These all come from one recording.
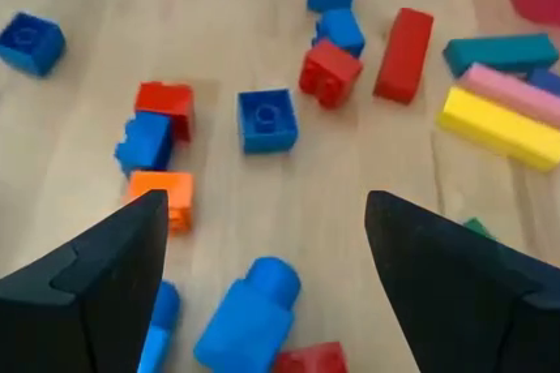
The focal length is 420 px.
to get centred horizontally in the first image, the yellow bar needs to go left.
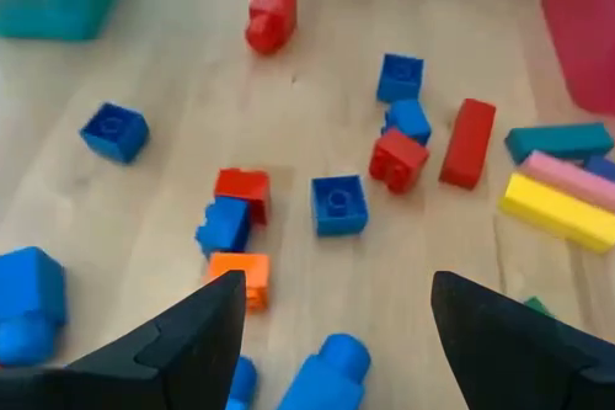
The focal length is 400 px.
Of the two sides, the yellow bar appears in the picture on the right.
